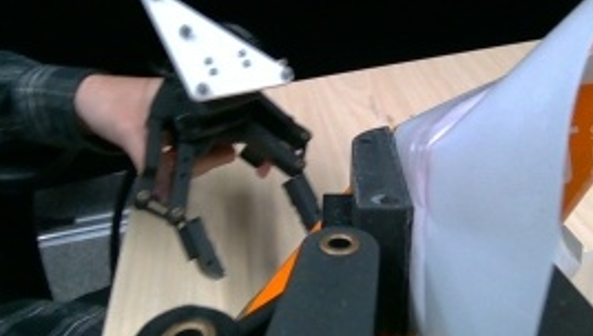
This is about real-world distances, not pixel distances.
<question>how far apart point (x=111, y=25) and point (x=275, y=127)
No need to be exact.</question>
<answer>27 inches</answer>
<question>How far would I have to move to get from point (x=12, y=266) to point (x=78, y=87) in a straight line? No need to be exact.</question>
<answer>9 inches</answer>
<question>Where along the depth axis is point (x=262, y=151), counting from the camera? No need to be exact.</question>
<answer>13 inches</answer>
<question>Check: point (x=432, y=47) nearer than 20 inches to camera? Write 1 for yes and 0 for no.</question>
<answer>0</answer>
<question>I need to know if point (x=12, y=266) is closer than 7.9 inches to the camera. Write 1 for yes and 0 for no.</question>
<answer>0</answer>
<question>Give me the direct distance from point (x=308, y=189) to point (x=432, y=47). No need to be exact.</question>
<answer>30 inches</answer>
